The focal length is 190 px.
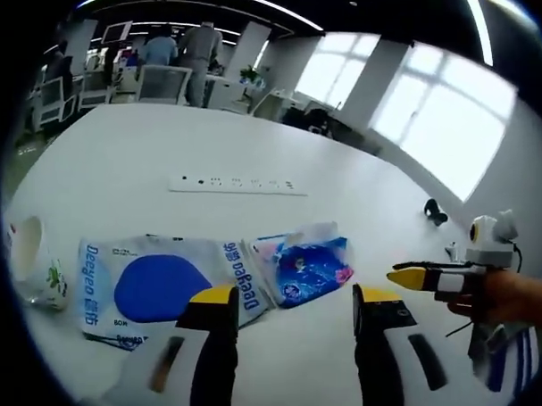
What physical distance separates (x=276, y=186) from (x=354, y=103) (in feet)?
9.543

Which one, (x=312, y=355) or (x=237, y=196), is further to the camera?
(x=237, y=196)

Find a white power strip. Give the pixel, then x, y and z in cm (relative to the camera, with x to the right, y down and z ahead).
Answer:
[237, 185], at (-6.4, -3.5, 36.4)

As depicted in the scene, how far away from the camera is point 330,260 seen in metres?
0.263

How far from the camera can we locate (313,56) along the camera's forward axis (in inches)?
128.48

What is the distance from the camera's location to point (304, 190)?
44.1 cm

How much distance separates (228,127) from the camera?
620 millimetres

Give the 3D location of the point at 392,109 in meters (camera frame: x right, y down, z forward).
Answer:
(1.681, -1.363, 2.046)

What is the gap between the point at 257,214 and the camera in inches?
12.49

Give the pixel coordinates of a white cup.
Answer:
[35,259]

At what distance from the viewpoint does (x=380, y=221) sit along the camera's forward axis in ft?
1.509

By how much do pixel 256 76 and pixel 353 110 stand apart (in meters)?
1.704

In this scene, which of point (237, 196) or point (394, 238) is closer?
point (237, 196)

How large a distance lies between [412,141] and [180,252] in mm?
2683

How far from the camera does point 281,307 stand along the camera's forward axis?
7.83 inches

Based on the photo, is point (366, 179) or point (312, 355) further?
point (366, 179)

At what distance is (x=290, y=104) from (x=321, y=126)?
0.819 meters

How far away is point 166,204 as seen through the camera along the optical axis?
0.855 feet

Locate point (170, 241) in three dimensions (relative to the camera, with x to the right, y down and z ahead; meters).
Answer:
(-0.122, 0.044, 0.201)

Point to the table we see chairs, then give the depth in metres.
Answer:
[160, 81], 1.099 metres
